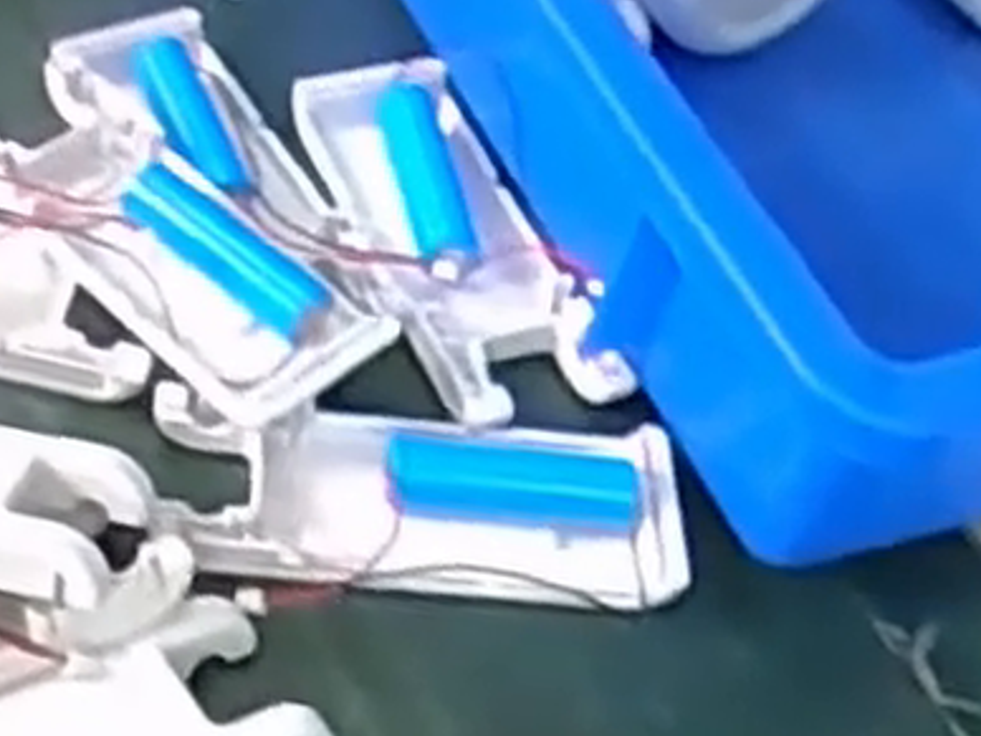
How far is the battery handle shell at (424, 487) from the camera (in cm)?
39.3
